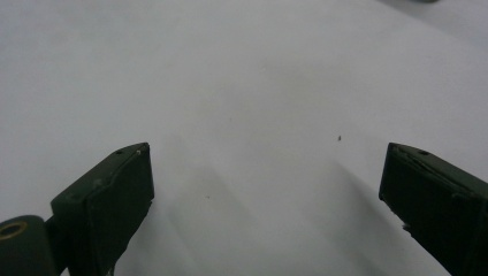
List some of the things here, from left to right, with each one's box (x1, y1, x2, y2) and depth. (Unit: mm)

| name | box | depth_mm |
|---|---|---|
| dark object | [0, 143, 154, 276] | 66 |
| dark object | [380, 144, 488, 276] | 73 |

